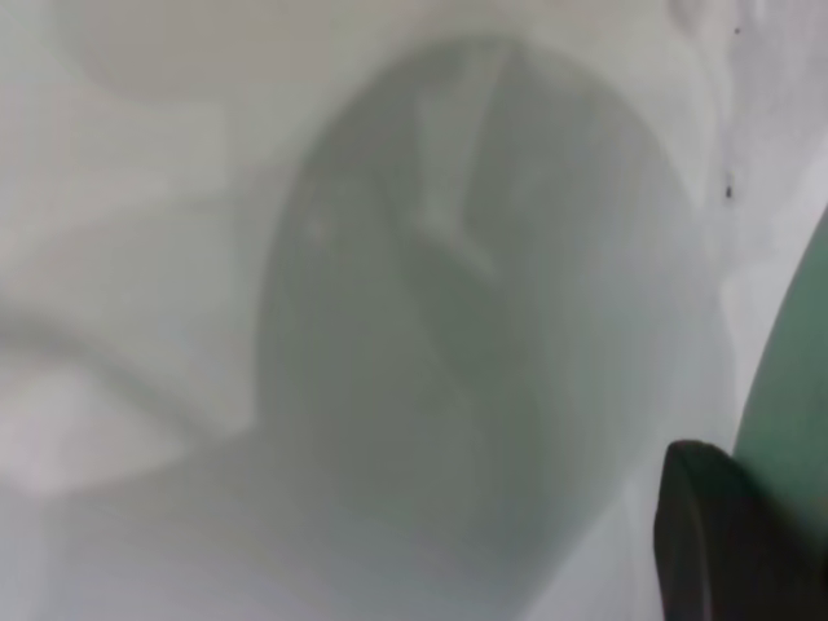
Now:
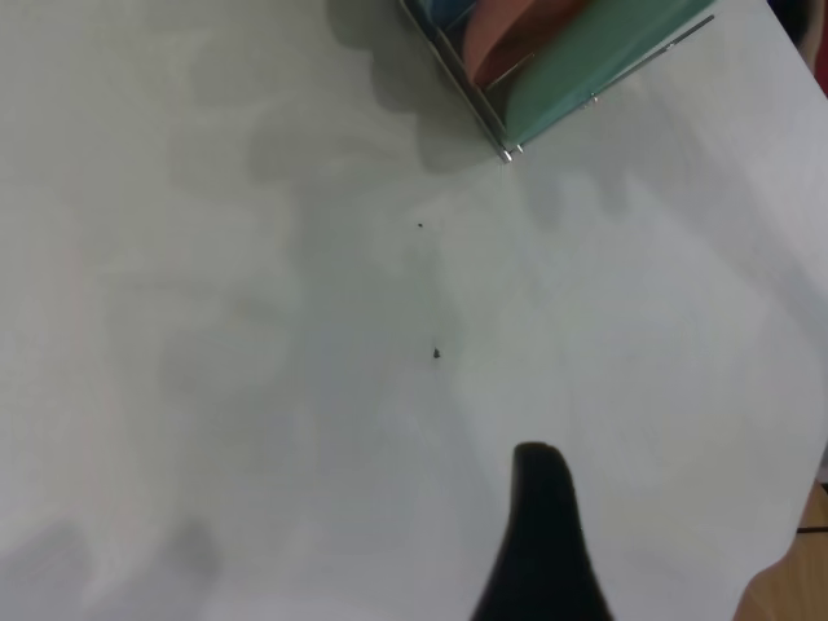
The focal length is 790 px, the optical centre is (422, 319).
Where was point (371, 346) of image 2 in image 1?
[676, 155]
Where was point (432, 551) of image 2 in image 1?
[689, 421]
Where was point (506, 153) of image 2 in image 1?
out of view
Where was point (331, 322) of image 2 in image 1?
[647, 109]
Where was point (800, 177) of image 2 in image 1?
out of view
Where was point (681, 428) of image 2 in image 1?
out of view
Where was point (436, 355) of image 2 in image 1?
[725, 193]
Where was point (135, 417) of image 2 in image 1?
[458, 139]
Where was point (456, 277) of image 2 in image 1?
[754, 109]
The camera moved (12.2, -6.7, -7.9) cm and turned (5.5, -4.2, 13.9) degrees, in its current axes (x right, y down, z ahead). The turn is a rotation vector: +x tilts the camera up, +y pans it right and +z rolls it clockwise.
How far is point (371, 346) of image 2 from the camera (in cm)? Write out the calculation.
Match in image 1: (676, 155)
Lens distortion: small
Without the rotation = (676, 155) rotated by (-5.5, 4.2, -13.9) degrees = (697, 166)
Parallax in x = 697 - 371 = 326 px
Pixels from centre = 697 - 422 = 275 px
Depth = (focal length * move right - pixels from centre * move ahead) / parallax = (790 * 12.2 - 275 * (-7.9)) / 326 = (9638 - (-2172.5)) / 326 = 11810.5 / 326 = 36.2 cm
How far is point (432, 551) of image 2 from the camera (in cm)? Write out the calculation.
Match in image 1: (689, 421)
Lens distortion: small
Without the rotation = (689, 421) rotated by (-5.5, 4.2, -13.9) degrees = (786, 425)
Parallax in x = 786 - 432 = 354 px
Pixels from centre = 786 - 422 = 364 px
Depth = (focal length * move right - pixels from centre * move ahead) / parallax = (790 * 12.2 - 364 * (-7.9)) / 354 = (9638 - (-2875.6)) / 354 = 12513.6 / 354 = 35.3 cm
